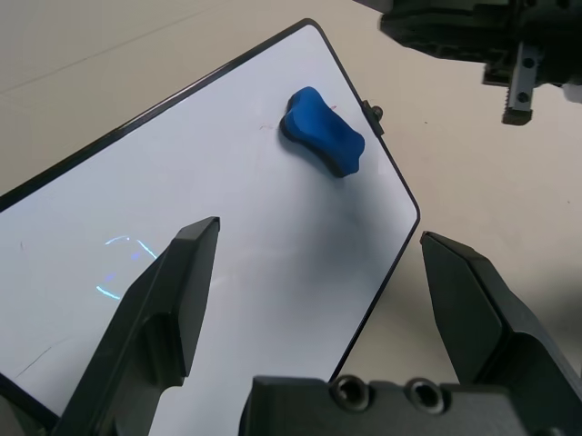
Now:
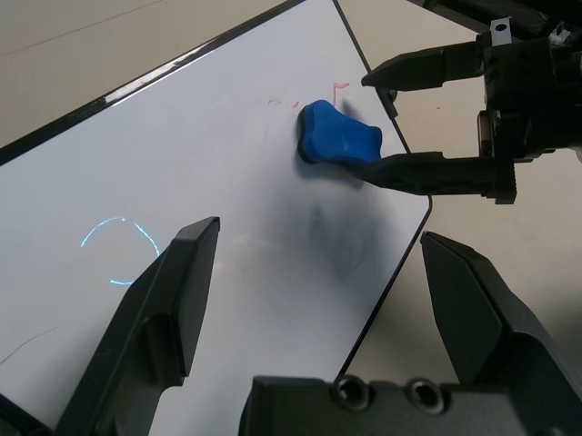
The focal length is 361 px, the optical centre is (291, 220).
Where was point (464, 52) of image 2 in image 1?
moved
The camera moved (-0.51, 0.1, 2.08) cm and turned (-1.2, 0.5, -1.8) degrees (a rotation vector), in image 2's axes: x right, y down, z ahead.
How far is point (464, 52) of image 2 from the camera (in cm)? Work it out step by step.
Same point in image 1: it moved, so can't triangulate
Estimated depth: about 22.3 cm
